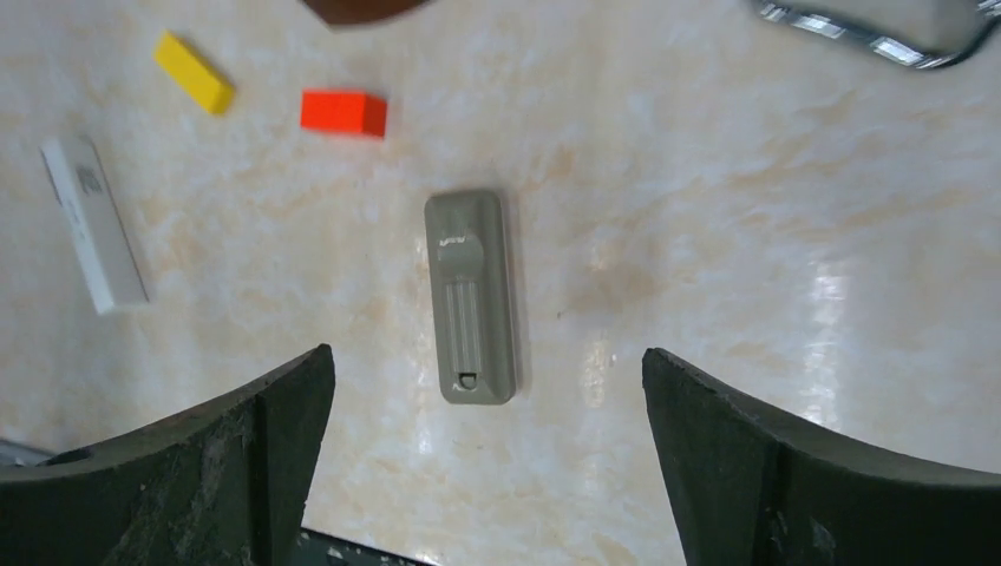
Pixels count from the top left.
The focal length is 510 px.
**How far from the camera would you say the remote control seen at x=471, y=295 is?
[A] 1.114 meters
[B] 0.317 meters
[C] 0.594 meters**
[B] 0.317 meters

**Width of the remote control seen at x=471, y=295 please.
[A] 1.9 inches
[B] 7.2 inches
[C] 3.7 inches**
[A] 1.9 inches

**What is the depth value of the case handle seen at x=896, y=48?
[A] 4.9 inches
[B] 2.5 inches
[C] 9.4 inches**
[C] 9.4 inches

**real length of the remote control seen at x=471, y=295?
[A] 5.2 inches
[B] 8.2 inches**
[A] 5.2 inches

